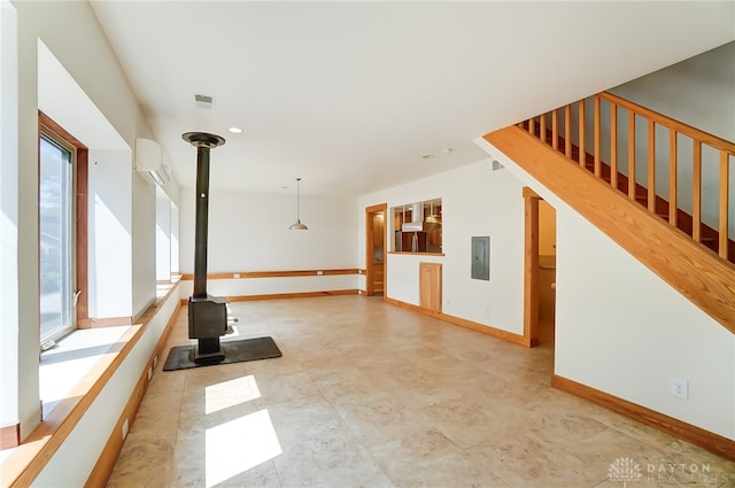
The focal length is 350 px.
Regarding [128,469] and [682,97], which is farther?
[682,97]

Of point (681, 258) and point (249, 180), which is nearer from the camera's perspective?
point (681, 258)

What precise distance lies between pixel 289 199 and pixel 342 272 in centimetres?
231

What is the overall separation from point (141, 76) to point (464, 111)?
258cm

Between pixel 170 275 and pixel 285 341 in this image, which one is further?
pixel 170 275

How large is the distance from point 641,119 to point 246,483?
4.52 m

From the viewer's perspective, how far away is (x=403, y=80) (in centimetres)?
255

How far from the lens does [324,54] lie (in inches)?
86.9

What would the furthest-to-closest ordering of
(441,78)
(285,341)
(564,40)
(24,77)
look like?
(285,341) > (441,78) > (564,40) > (24,77)

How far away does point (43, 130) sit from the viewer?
2.08m

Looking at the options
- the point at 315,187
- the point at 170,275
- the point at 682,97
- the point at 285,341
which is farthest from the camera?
the point at 315,187

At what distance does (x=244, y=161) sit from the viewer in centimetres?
505

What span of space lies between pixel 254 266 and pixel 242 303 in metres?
0.94

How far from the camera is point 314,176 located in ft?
20.1

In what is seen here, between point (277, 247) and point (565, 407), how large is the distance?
687cm

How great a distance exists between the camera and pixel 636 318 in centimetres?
267

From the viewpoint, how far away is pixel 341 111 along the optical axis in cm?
315

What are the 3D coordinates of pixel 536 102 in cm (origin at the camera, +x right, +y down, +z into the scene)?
(142, -118, 291)

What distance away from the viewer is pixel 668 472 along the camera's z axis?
6.68ft

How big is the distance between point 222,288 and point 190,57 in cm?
634

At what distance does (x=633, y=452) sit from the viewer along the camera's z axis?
7.27 feet

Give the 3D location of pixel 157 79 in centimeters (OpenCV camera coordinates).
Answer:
(-154, -121, 255)

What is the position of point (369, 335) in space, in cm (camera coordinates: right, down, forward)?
(2, 133, 500)
